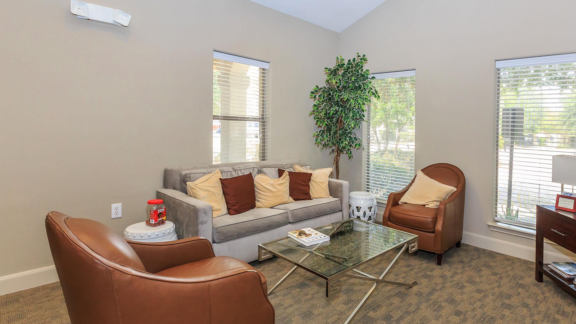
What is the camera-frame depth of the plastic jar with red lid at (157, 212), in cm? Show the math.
Edge pixels: (155, 199), (155, 226)
Actual size across the line of sight: about 23.6 cm
Apparent size = 226 - 199 = 27 px
Focal length: about 320 px
Distance = focal length * actual size / apparent size = 320 * 23.6 / 27 = 279.7 cm
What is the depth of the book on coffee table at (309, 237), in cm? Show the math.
Edge pixels: (288, 232), (329, 239)
Actual size across the line of sight: about 32.7 cm
Apparent size = sqrt((329 - 288)^2 + (239 - 232)^2) = 42 px
Distance = focal length * actual size / apparent size = 320 * 32.7 / 42 = 249.1 cm
